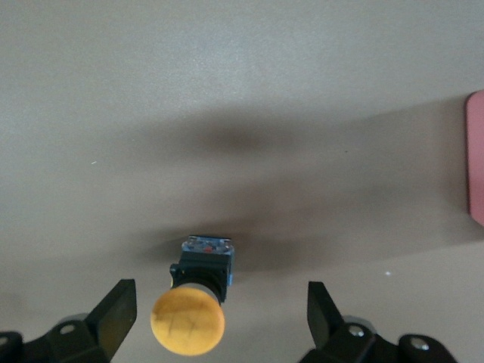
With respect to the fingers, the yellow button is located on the left.
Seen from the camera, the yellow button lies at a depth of 15 centimetres.
